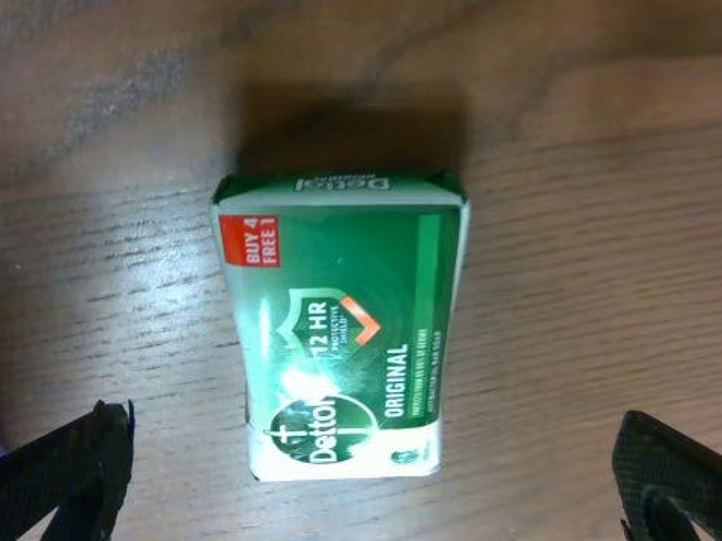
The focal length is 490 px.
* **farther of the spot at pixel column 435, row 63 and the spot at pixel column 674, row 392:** The spot at pixel column 674, row 392.
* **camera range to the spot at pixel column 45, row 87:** 10.9 centimeters.
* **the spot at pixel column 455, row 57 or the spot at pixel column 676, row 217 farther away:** The spot at pixel column 676, row 217.
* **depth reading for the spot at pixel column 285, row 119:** 11.5 centimeters.
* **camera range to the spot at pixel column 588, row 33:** 10.9 centimeters.
